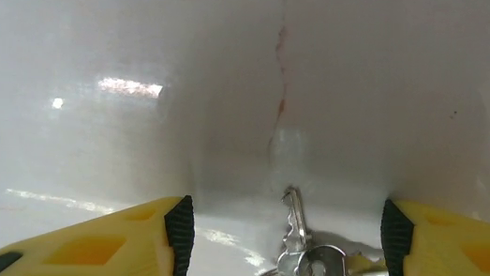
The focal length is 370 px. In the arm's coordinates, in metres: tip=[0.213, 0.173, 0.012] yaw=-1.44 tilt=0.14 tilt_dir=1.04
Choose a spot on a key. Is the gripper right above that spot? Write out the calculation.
Key: pixel (309, 257)
Spot straight below the gripper: (289, 210)
Error right in the picture ~ 0.006 m
Error up in the picture ~ -0.014 m
Picture right, in the arm's axes = (cos(yaw), sin(yaw)) = (cos(-1.44), sin(-1.44)) = (0.130, -0.991)
Picture up, in the arm's axes = (-sin(yaw), cos(yaw)) = (0.991, 0.130)
Move = error right * picture right + error up * picture up = 0.006 * (0.130, -0.991) + (-0.014) * (0.991, 0.130) = (-0.013, -0.008) m
Goal = tip + move = (0.213, 0.173) + (-0.013, -0.008) = (0.200, 0.165) m
Length of the move = sqrt((-0.013)**2 + (-0.008)**2) = 0.015 m
Lined up (within 0.02 m)? 0.015 < 0.02, so yes
